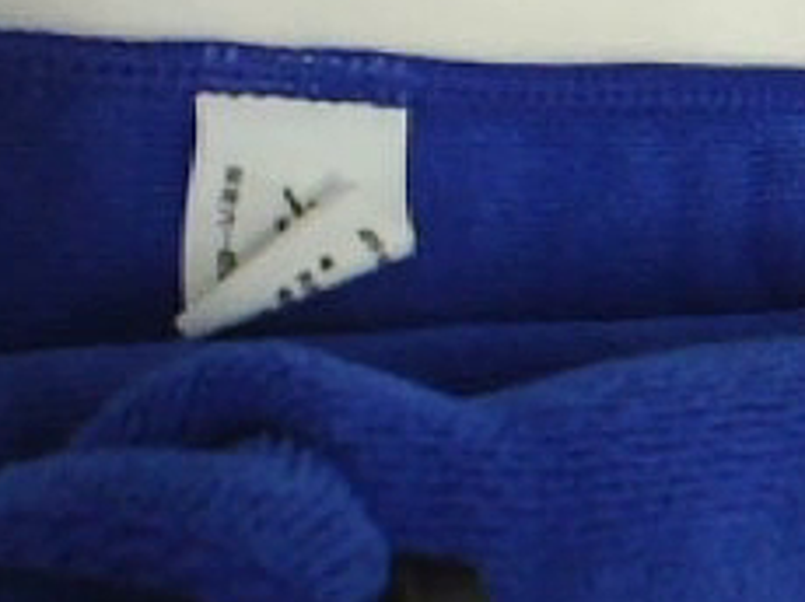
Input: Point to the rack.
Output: I can't tell, because I don't see any rack.
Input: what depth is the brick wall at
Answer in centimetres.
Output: This image doesn't seem to have a brick wall in it.
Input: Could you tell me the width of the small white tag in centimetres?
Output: I'd say 2.5 cm.
